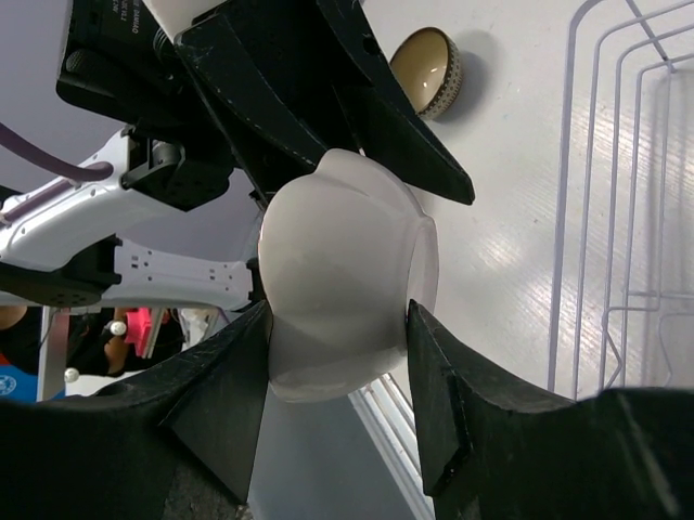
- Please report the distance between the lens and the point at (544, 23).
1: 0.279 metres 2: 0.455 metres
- 2: 0.455 metres
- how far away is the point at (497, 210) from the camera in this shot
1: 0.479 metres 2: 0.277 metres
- 1: 0.479 metres
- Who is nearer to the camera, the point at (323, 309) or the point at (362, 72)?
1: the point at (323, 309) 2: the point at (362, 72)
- 1: the point at (323, 309)
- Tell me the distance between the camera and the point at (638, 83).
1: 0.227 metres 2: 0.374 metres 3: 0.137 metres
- 2: 0.374 metres
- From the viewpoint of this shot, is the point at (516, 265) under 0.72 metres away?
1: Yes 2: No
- 1: Yes
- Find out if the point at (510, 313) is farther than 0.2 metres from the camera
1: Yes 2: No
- 1: Yes
